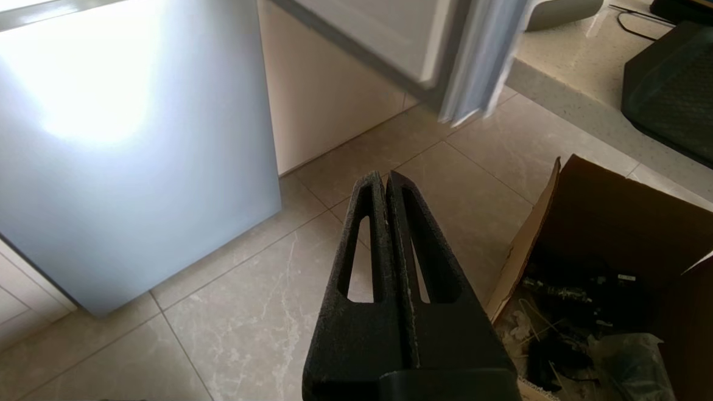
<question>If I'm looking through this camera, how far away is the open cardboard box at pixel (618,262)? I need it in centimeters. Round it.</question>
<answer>approx. 120 centimetres</answer>
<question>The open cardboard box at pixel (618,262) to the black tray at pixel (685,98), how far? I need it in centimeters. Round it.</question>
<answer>approx. 90 centimetres</answer>
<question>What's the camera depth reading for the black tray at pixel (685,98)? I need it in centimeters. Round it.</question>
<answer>approx. 47 centimetres</answer>
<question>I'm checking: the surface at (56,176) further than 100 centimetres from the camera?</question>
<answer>no</answer>
